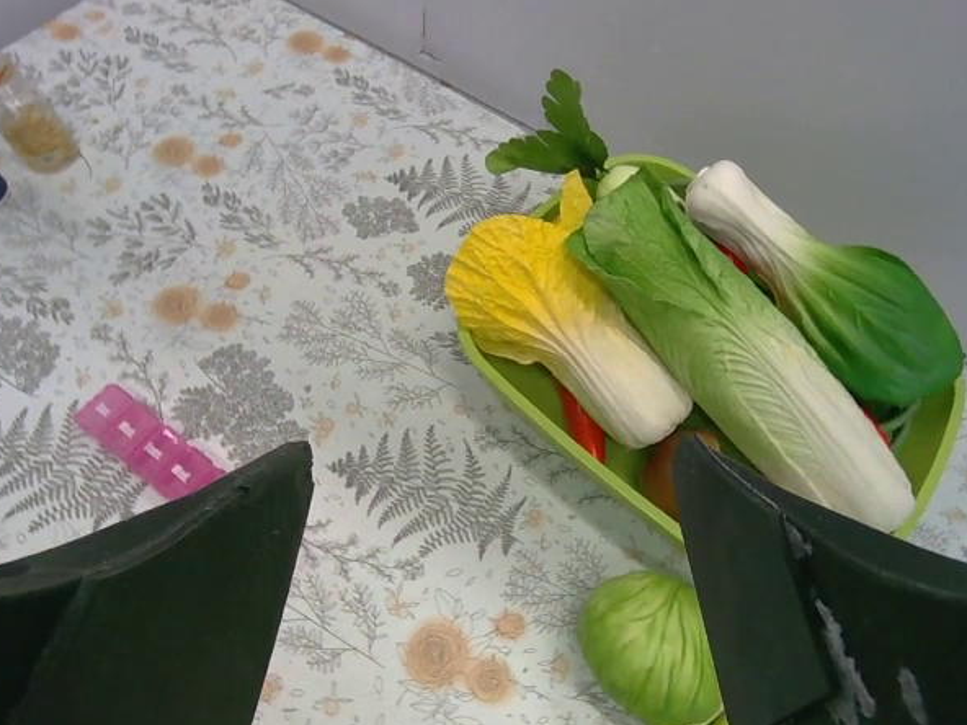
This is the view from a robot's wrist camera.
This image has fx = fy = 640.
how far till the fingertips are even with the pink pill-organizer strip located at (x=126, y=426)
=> The pink pill-organizer strip located at (x=126, y=426): 7.7 in.
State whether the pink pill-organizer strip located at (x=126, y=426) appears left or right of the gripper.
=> Confirmed: left.
